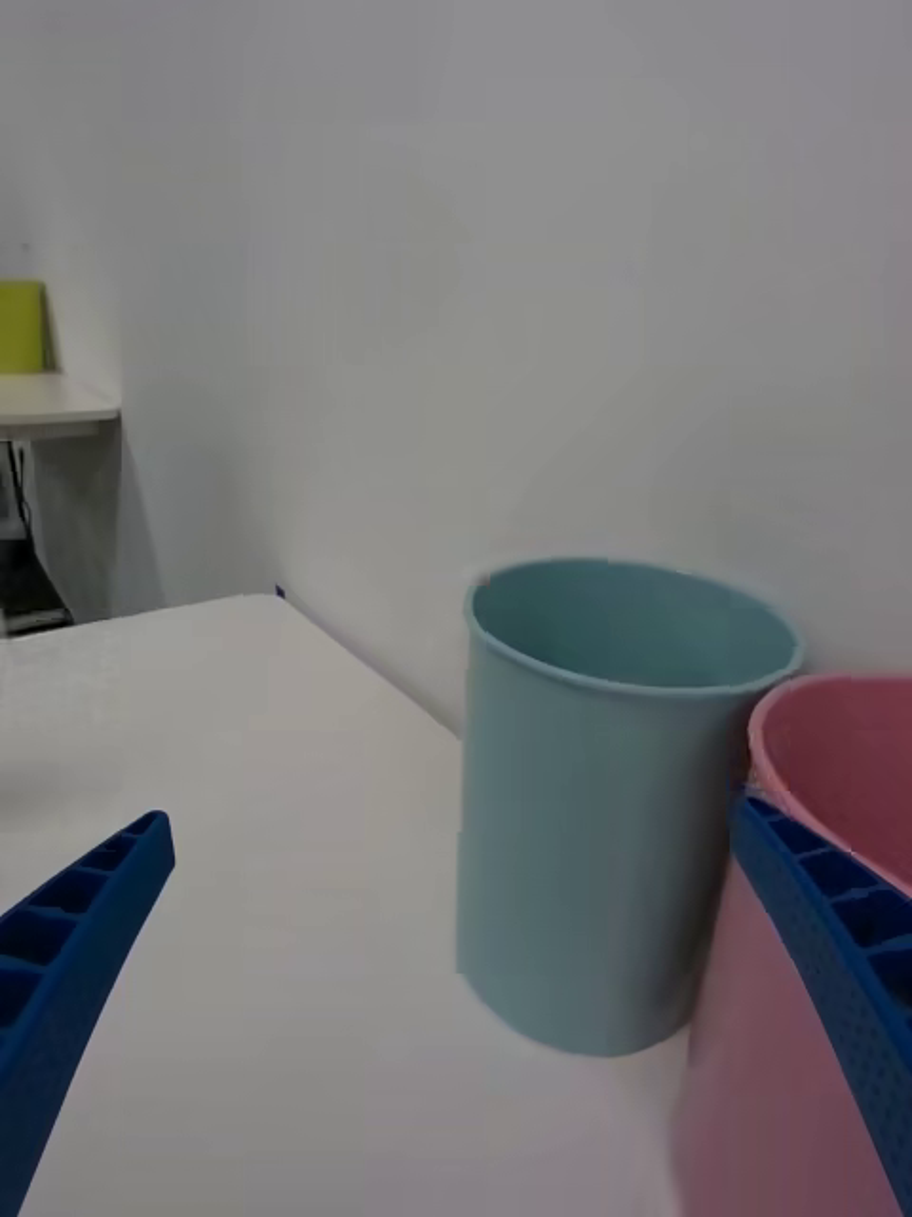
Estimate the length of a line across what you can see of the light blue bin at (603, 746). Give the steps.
Actual span ≈ 26.6 cm
Edge pixels: (510, 1024), (654, 567)
Span in the image = √((654 − 510)² + (1024 − 567)²) = 479 px
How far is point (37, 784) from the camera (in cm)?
57.3
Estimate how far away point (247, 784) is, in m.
0.589
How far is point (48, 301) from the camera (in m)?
1.870
